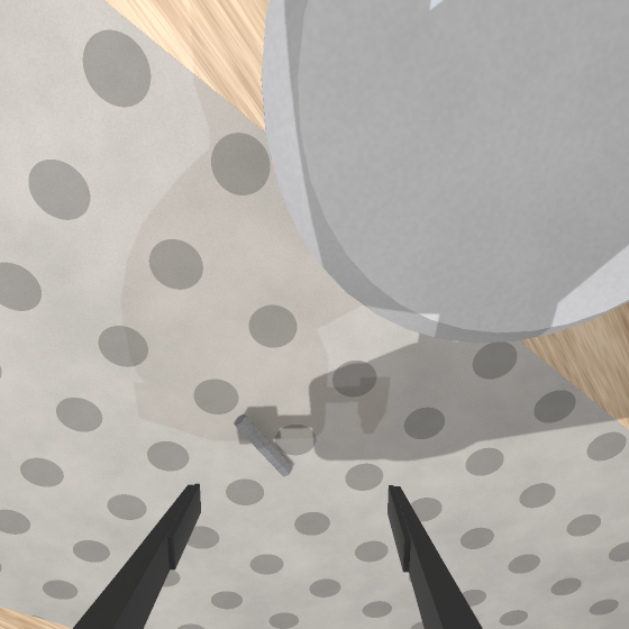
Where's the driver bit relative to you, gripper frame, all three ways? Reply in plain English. Seen from the gripper's frame, the fingertips reach the driver bit by moving 20 millimetres to the left, 1 millimetre up and 45 millimetres forward.
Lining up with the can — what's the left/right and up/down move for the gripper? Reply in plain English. Aligning the claw with the can in the end effector's frame takes 26 millimetres to the right and 118 millimetres up.
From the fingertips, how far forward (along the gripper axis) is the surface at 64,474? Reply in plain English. The surface at 64,474 lies ahead of the gripper tips, along the gripper axis, by 54 millimetres.
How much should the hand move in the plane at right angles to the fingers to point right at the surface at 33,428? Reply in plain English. To aim the arm at the surface at 33,428, jog it 147 millimetres to the left and 12 millimetres up.
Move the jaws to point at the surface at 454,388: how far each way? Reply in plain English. In the plane perpendicular to the gripper's axis, the tool must move to align with the surface at 454,388 by 86 millimetres to the right and 33 millimetres up.
